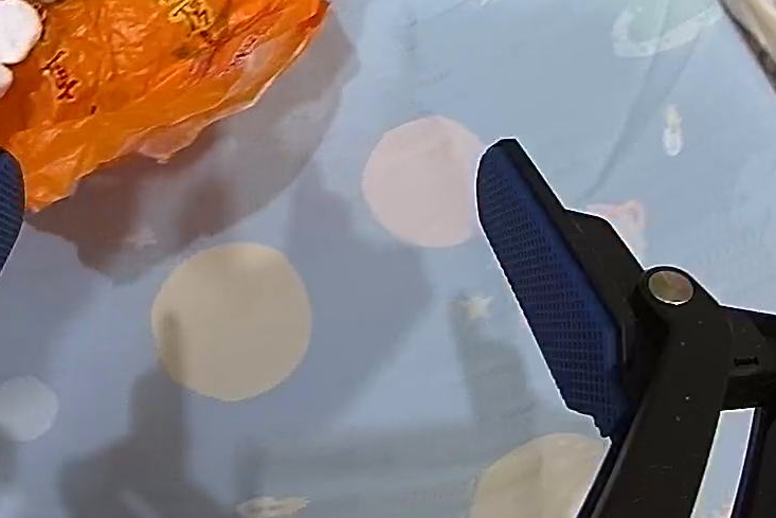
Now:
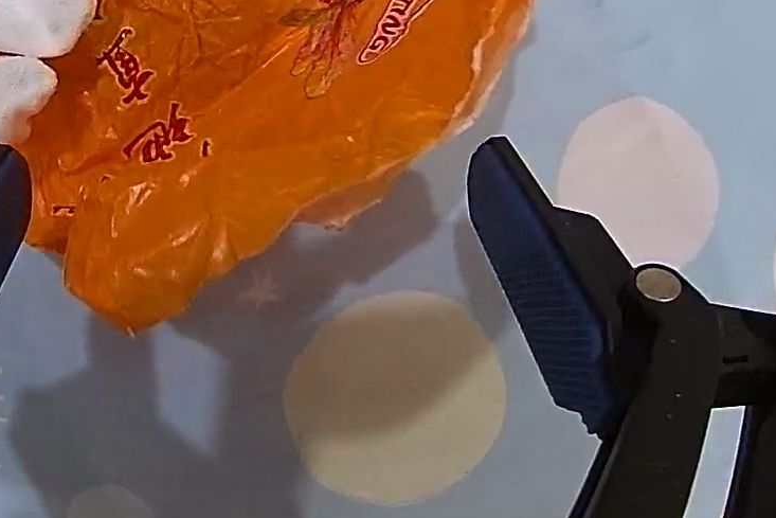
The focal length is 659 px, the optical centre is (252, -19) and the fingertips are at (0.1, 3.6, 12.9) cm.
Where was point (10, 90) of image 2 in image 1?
out of view
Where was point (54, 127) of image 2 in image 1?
[9, 113]
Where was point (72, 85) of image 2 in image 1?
[23, 84]
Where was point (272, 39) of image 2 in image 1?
[166, 66]
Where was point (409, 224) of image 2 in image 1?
[250, 197]
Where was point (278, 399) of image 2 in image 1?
[148, 318]
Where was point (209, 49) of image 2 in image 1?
[120, 68]
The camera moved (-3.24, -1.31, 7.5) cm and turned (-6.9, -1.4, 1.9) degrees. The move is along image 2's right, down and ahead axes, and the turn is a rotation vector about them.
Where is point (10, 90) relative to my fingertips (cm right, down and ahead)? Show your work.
Same point in image 1: out of view, so can't triangulate
Depth by eye: about 14.3 cm
Right of the camera: about -5.6 cm
Down from the camera: about 2.5 cm
Offset = (right, down, depth) - fingertips = (-5.6, 2.5, 14.3) - (0.1, 3.6, 12.9) = (-5.7, -1.1, 1.4) cm
If I closed now, would that point be between the fingertips? no
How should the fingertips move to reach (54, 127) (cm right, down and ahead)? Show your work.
Same point in image 1: (9, 113)
Lens distortion: large, but it mostly cancels out here
Corrected for the turn = (9, 113) rotated by (6.9, 1.4, -1.9) degrees = (34, 39)
Parallax in y = 39 - 127 = -88 px
Pixels from centre = 39 - (-19) = 58 px
Depth = (focal length * move down - pixels from centre * move ahead) / parallax = (659 * (-1.31) - 58 * 7.5) / (-88) = (-863.29 - 435) / (-88) = -1298.29 / (-88) = 14.8 cm
Right of the camera: about -4.7 cm
Down from the camera: about 3.4 cm
Offset = (right, down, depth) - fingertips = (-4.7, 3.4, 14.8) - (0.1, 3.6, 12.9) = (-4.8, -0.2, 1.9) cm
If I closed now, would that point be between the fingertips? no
